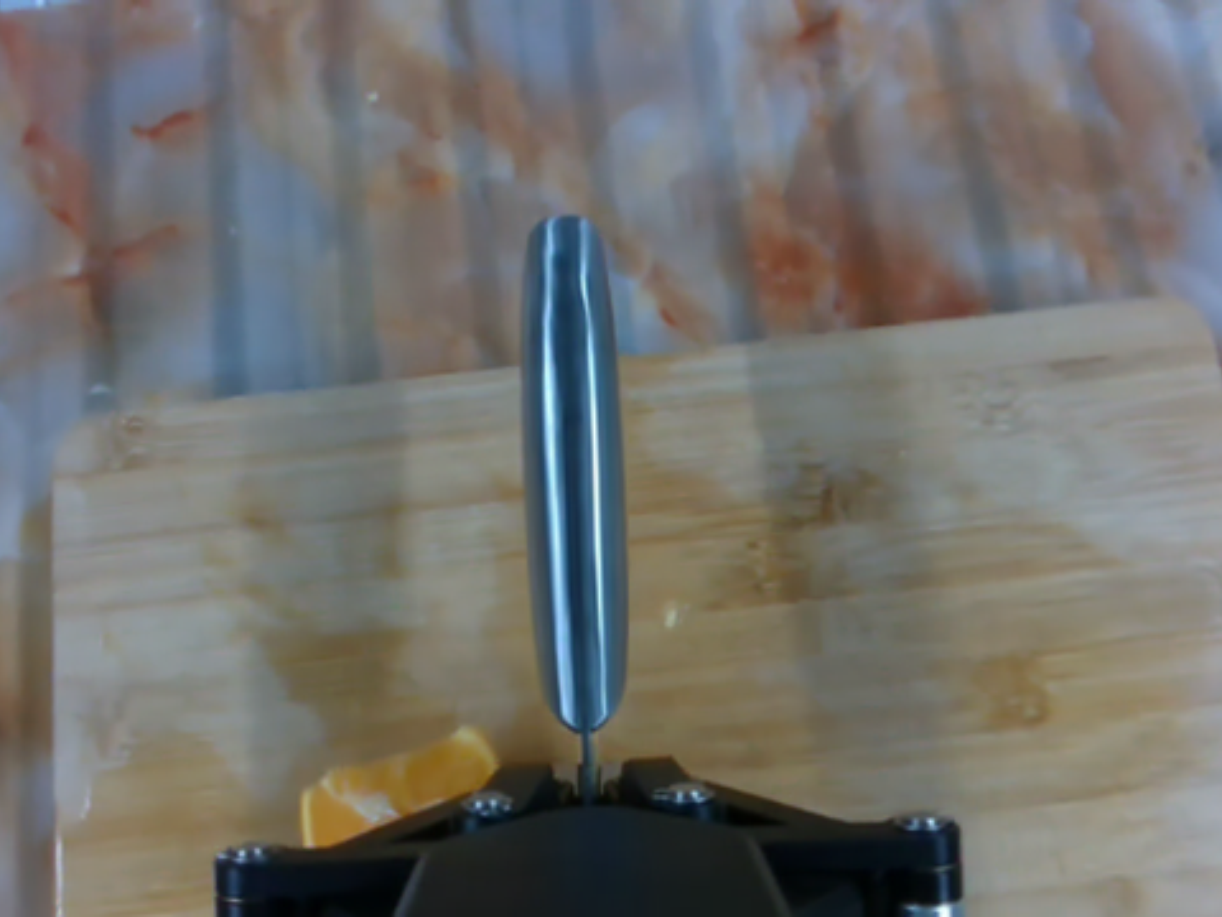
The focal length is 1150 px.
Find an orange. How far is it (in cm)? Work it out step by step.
Location: (365, 793)
Endpoints: (303, 818), (488, 746)
Size in pixels = sqrt((488 - 303)^2 + (818 - 746)^2) = 199 px
Actual size ≈ 4.9 cm
Depth = focal length * actual size / size in pixels = 1150 * 4.9 / 199 = 28.3 cm
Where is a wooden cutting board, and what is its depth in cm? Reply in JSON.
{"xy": [953, 625], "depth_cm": 31.1}
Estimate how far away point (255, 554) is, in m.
0.319
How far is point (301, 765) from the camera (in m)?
0.304
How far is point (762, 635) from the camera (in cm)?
31.1
